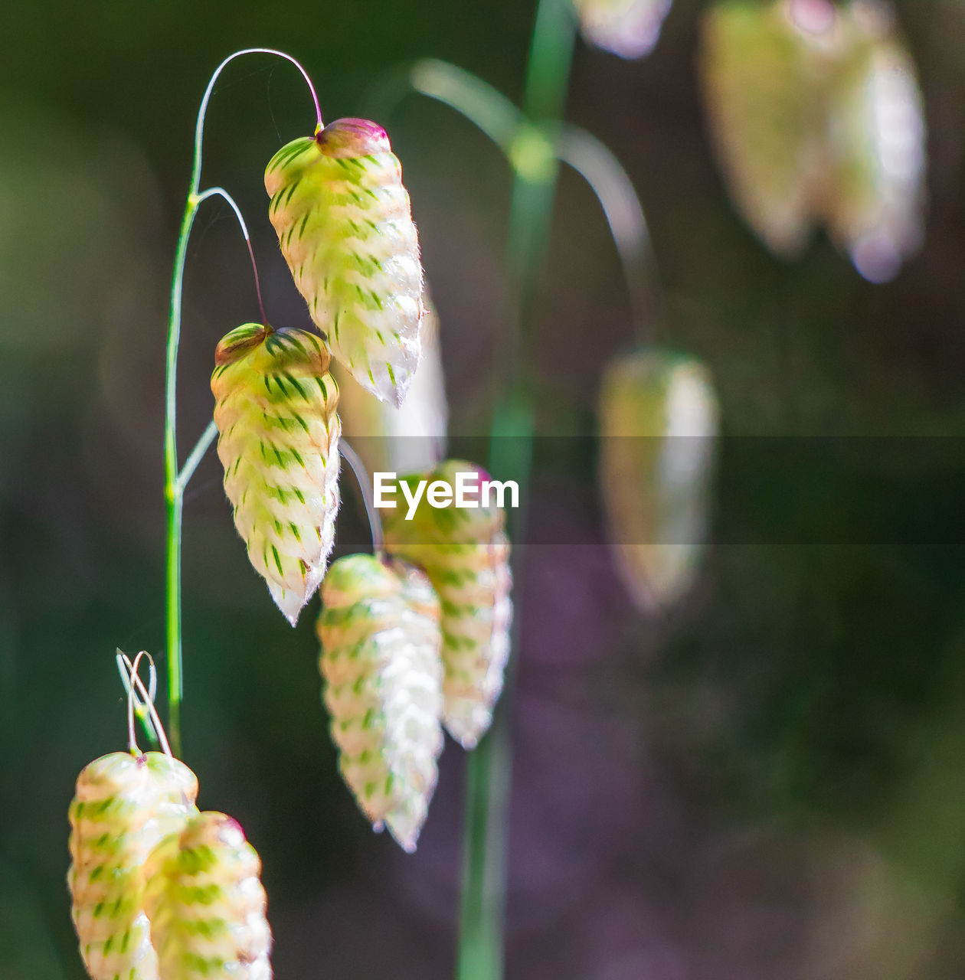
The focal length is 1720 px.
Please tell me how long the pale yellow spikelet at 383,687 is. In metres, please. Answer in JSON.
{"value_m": 0.016}
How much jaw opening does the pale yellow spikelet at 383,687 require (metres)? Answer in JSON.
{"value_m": 0.006}
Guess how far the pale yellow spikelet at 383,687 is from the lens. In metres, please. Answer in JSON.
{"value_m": 0.092}
